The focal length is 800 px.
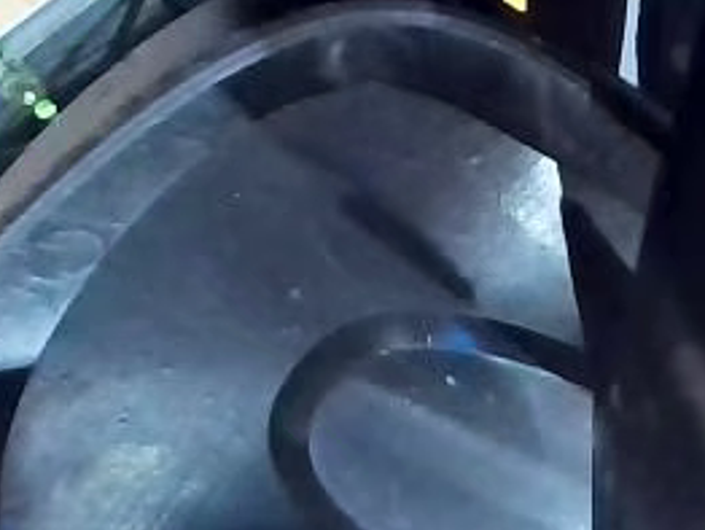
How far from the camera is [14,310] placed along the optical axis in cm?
10.0

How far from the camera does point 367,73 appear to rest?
3.35 inches

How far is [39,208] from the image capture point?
9.3cm

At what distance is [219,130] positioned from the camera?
90mm

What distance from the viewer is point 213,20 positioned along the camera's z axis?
8.6 cm

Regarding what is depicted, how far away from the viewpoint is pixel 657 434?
7.0cm

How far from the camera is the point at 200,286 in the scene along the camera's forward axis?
10.8 cm

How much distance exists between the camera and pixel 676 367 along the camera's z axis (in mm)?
66

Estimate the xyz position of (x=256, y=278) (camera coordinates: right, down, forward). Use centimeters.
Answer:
(-1.2, 0.2, 10.8)

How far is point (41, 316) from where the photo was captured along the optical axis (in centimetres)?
10.3

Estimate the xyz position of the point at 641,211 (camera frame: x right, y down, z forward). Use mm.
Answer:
(31, -5, 82)
